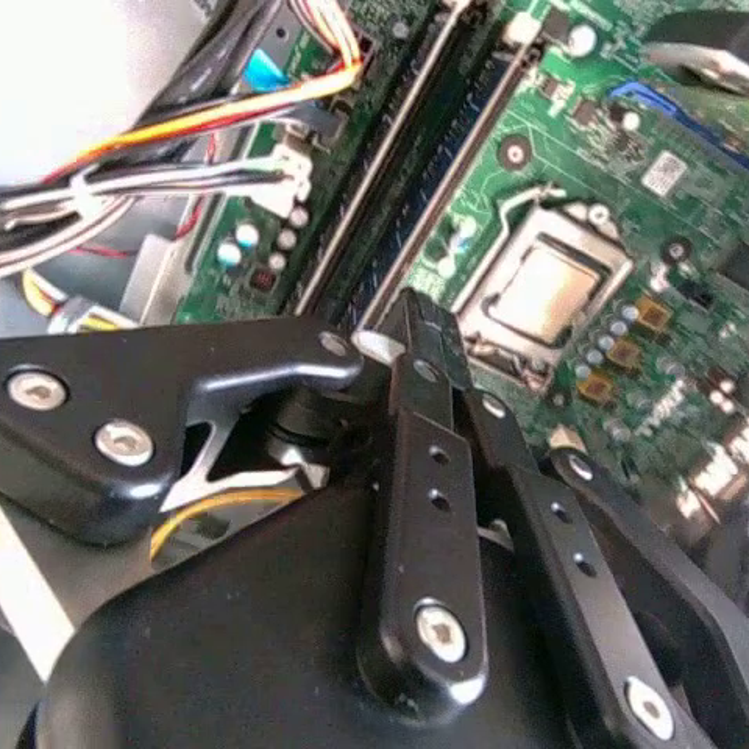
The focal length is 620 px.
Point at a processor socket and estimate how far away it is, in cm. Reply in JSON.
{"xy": [548, 276], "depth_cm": 22.8}
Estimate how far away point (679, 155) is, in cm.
21.4
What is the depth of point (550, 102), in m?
0.203
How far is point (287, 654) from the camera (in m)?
0.063
